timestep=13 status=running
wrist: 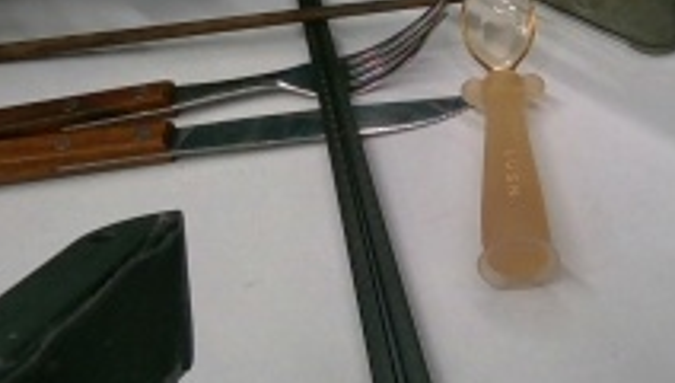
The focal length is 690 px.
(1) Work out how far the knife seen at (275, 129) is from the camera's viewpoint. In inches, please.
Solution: Roughly 9.5in.
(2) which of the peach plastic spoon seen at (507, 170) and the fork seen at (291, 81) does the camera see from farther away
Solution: The fork.
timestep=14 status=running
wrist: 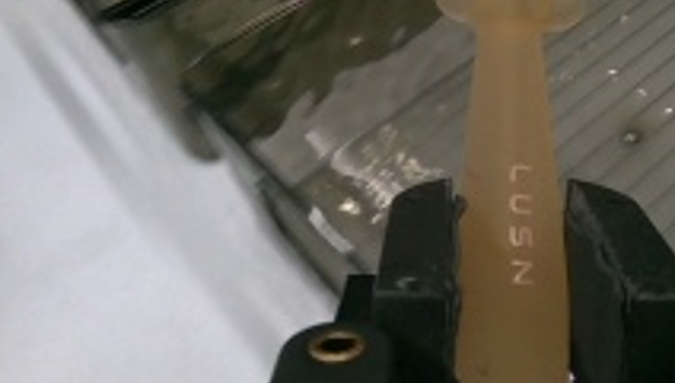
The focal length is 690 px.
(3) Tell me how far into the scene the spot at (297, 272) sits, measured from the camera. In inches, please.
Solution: Roughly 9.9in.
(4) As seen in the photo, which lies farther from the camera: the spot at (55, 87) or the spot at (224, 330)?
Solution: The spot at (55, 87).
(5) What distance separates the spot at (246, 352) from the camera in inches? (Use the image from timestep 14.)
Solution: Roughly 9.4in.
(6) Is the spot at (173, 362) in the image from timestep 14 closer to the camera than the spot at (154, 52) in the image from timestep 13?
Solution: Yes.
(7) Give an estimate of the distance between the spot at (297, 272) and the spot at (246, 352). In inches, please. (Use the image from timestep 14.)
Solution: Roughly 1.3in.
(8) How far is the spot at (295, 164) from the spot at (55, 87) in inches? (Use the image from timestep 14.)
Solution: Roughly 4.8in.
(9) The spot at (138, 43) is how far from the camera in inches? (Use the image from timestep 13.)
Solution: Roughly 12.1in.
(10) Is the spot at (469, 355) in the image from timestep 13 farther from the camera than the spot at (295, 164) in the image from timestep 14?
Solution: No.
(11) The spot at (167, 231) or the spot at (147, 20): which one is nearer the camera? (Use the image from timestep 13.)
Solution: The spot at (167, 231).
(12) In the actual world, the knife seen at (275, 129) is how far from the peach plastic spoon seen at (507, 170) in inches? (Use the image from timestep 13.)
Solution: Roughly 3.4in.
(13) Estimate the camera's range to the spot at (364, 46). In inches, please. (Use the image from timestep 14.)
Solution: Roughly 10.0in.
